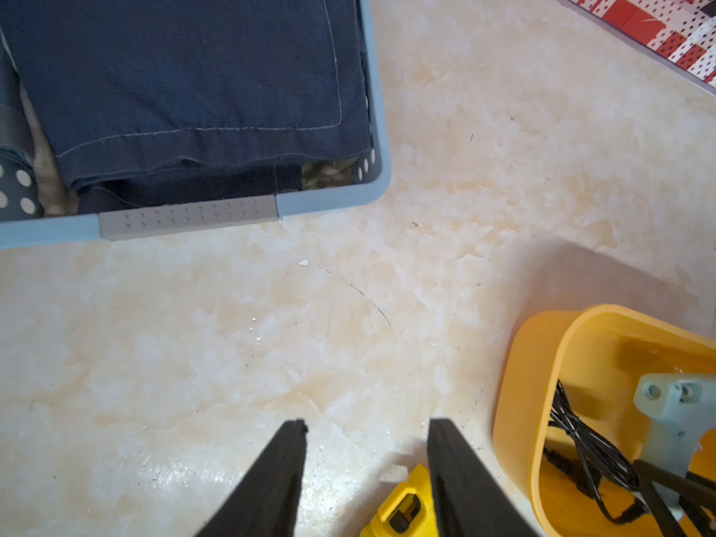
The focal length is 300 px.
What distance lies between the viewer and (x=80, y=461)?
207 millimetres

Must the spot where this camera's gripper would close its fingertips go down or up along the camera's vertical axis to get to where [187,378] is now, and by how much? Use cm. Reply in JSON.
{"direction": "down", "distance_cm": 2.5}

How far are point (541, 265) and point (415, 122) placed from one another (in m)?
0.171

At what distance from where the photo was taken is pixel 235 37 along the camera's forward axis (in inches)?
6.39

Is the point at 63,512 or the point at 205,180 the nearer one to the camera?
the point at 205,180

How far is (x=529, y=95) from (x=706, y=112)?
23.8 cm

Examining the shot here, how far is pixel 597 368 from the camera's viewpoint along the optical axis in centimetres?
28.8

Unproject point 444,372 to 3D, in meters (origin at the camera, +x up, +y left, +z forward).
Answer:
(-0.084, -0.075, 0.259)

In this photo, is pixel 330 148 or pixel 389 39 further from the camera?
pixel 389 39

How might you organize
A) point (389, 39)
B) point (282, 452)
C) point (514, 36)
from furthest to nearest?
point (514, 36)
point (389, 39)
point (282, 452)

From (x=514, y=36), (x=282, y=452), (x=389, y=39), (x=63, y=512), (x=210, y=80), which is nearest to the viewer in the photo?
(x=282, y=452)

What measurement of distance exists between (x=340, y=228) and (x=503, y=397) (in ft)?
0.637

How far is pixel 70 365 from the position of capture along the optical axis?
20.8 centimetres

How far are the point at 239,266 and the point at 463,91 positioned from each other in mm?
243

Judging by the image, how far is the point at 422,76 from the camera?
0.265m

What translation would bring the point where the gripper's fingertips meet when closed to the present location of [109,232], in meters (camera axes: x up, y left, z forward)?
(0.065, 0.116, 0.045)

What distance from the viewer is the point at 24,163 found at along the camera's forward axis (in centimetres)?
16.8

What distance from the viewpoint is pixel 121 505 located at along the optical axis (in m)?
0.211

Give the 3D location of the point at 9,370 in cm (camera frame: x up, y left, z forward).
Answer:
(-6.2, 22.6, 20.1)

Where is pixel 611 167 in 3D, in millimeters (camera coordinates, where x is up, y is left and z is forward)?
(97, -261, 302)

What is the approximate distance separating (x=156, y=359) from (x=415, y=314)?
19.8cm

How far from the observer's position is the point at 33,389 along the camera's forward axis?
0.204 meters

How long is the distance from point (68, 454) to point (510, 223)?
37.5 centimetres

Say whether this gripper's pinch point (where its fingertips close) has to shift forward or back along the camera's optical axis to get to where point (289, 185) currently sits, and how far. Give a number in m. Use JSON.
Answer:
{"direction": "forward", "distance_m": 0.096}

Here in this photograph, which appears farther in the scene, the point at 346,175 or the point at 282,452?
the point at 346,175

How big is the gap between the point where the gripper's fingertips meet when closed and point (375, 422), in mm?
165

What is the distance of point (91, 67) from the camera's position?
0.506 feet
